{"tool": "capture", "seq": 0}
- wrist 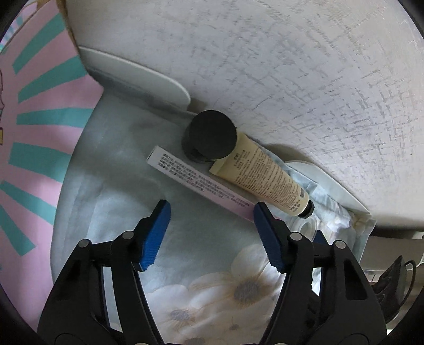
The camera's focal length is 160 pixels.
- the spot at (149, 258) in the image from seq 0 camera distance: 6.9 cm
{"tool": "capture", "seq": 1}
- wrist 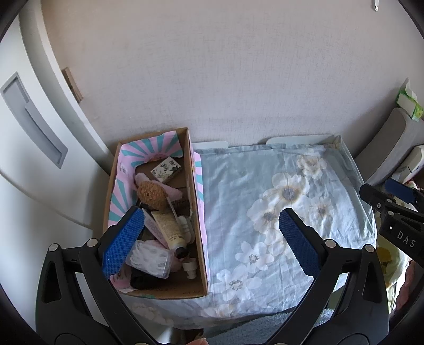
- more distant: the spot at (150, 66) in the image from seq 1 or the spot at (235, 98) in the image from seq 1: the spot at (235, 98) in the image from seq 1
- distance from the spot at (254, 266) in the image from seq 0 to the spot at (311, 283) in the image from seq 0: 11.0 cm
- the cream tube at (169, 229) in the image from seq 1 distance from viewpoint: 28.8 cm
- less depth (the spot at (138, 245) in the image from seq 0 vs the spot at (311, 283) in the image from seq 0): the spot at (311, 283) in the image from seq 0
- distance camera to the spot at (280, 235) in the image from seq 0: 7.9 cm
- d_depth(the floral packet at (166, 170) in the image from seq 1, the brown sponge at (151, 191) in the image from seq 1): 9.1 cm
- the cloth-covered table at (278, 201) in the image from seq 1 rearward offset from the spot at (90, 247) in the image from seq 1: 31.9 cm
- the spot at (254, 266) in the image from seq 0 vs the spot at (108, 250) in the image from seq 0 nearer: the spot at (108, 250) in the image from seq 0
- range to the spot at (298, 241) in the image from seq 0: 6.8 cm
